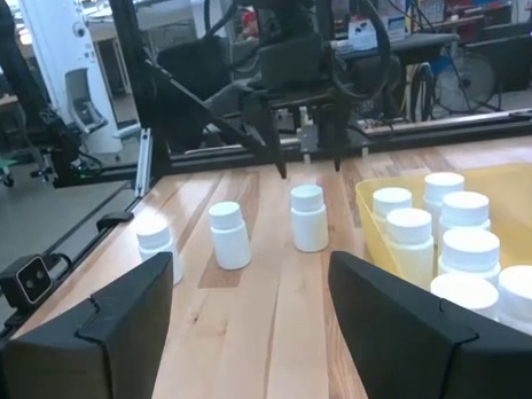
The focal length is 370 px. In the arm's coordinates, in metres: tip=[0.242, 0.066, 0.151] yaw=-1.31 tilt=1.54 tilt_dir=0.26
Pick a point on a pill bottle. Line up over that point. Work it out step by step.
Pill bottle: pixel (407, 220)
Where the gripper would land: below the picture
Error right in the picture ≈ 0.138 m
Error up in the picture ≈ 0.191 m
Picture right, in the arm's axes = (cos(yaw), sin(yaw)) = (cos(-1.31), sin(-1.31)) = (0.258, -0.966)
Picture up, in the arm's axes = (-sin(yaw), cos(yaw)) = (0.966, 0.258)
Move = error right · picture right + error up · picture up = 0.138 · (0.258, -0.966) + 0.191 · (0.966, 0.258) = (0.220, -0.084) m
Target = tip + move = (0.242, 0.066) + (0.220, -0.084) = (0.462, -0.018) m
Distance to move = √(0.220² + (-0.084)²) = 0.235 m
Lined up before moving (within 0.02 m)? 0.235 ≥ 0.02, so no
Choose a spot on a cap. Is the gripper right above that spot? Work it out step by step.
Cap: pixel (392, 198)
Where the gripper would land: below the picture
Error right in the picture ≈ 0.145 m
Error up in the picture ≈ 0.238 m
Picture right, in the arm's axes = (cos(yaw), sin(yaw)) = (cos(-1.31), sin(-1.31)) = (0.258, -0.966)
Picture up, in the arm's axes = (-sin(yaw), cos(yaw)) = (0.966, 0.258)
Move = error right · picture right + error up · picture up = 0.145 · (0.258, -0.966) + 0.238 · (0.966, 0.258) = (0.267, -0.079) m
Target = tip + move = (0.242, 0.066) + (0.267, -0.079) = (0.509, -0.013) m
Distance to move = √(0.267² + (-0.079)²) = 0.278 m
Lined up (within 0.02 m)? 0.278 ≥ 0.02, so no
